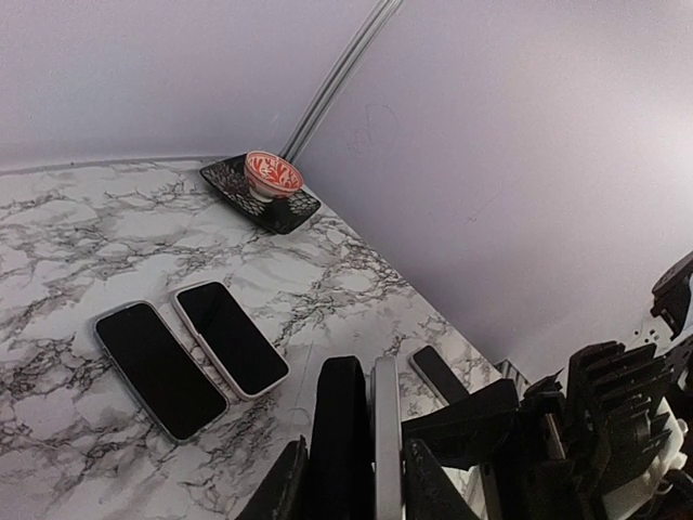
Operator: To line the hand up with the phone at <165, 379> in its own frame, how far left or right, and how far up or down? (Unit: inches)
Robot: 7.1 inches left, then 5.3 inches down
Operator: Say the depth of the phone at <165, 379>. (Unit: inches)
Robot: 11.9 inches
